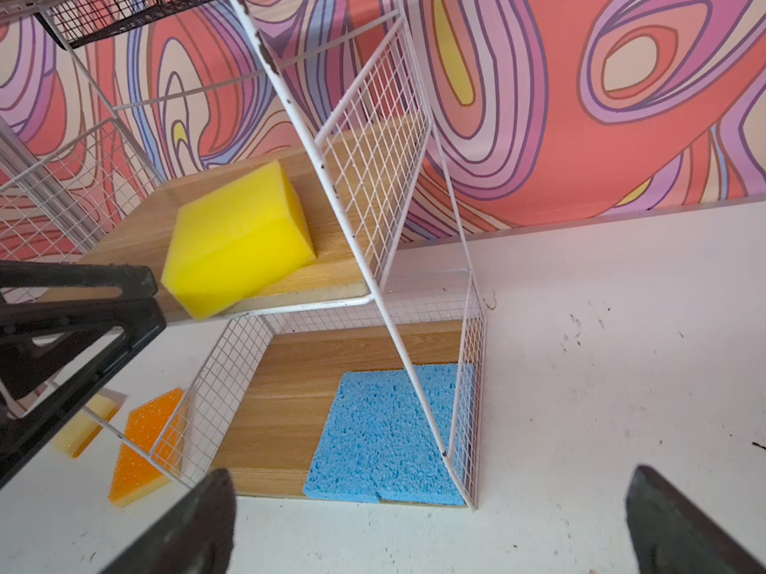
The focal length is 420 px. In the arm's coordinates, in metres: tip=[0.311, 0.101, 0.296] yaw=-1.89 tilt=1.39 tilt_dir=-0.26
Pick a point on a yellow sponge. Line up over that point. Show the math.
Yellow sponge: at (240, 242)
Where the gripper would land: below the picture
Offset right in the picture ~ -0.094 m
Offset up in the picture ~ 0.124 m
Picture right, in the arm's axes = (cos(yaw), sin(yaw)) = (cos(-1.89), sin(-1.89)) = (-0.314, -0.949)
Picture up, in the arm's axes = (-sin(yaw), cos(yaw)) = (0.949, -0.314)
Move = offset right * picture right + offset up * picture up = -0.094 * (-0.314, -0.949) + 0.124 * (0.949, -0.314) = (0.147, 0.050) m
Goal = tip + move = (0.311, 0.101) + (0.147, 0.050) = (0.458, 0.151) m
Distance to move = sqrt(0.147**2 + 0.050**2) = 0.155 m
Lined up before moving (within 0.02 m)? 0.155 >= 0.02, so no
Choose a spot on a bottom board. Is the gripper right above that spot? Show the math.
Bottom board: at (273, 435)
Where the gripper would land: below the picture
Offset right in the picture ~ -0.245 m
Offset up in the picture ~ 0.203 m
Picture right, in the arm's axes = (cos(yaw), sin(yaw)) = (cos(-1.89), sin(-1.89)) = (-0.314, -0.949)
Picture up, in the arm's axes = (-sin(yaw), cos(yaw)) = (0.949, -0.314)
Move = offset right * picture right + offset up * picture up = -0.245 * (-0.314, -0.949) + 0.203 * (0.949, -0.314) = (0.270, 0.169) m
Goal = tip + move = (0.311, 0.101) + (0.270, 0.169) = (0.581, 0.270) m
Distance to move = sqrt(0.270**2 + 0.169**2) = 0.319 m
Lined up (within 0.02 m)? 0.319 >= 0.02, so no
